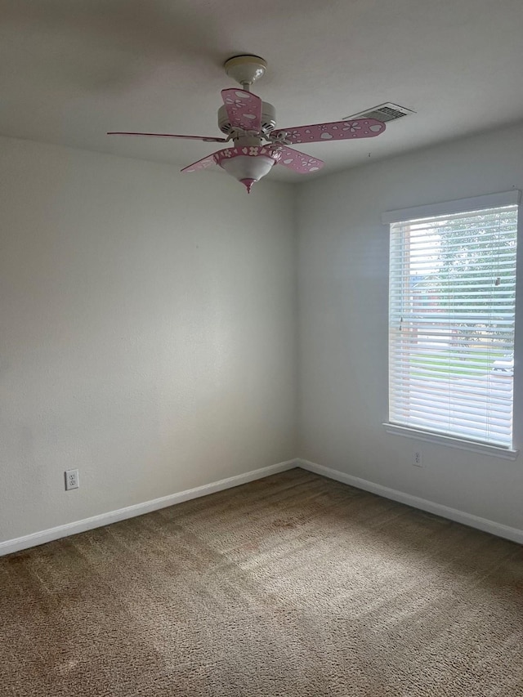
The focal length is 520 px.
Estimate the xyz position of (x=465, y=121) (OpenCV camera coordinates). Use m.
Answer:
(1.16, -1.30, 2.97)

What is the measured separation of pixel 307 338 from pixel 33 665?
307 cm

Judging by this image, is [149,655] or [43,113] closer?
[149,655]

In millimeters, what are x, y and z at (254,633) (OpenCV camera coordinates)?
(-32, 1300, 2369)

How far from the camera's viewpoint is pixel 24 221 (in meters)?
3.16

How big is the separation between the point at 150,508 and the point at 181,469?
362 mm

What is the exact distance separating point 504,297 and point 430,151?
44.1 inches

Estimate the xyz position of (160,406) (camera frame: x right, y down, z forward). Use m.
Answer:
(-0.74, 0.43, 3.82)

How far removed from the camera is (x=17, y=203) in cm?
313

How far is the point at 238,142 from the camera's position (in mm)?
2152

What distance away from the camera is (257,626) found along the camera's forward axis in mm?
2422

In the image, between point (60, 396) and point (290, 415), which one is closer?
point (60, 396)

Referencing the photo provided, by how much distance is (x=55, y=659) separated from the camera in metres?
2.22

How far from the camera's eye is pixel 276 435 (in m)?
4.55

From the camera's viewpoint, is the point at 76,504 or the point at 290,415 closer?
the point at 76,504

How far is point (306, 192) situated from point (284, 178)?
0.88ft

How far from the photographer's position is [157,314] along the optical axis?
3.75 m

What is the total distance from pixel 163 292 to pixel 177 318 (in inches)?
8.7

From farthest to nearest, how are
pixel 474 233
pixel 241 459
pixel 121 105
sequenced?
pixel 241 459 > pixel 474 233 > pixel 121 105

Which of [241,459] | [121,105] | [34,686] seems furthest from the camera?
[241,459]

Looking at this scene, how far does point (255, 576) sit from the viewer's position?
113 inches

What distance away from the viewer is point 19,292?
124 inches

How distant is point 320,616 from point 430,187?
8.94 feet
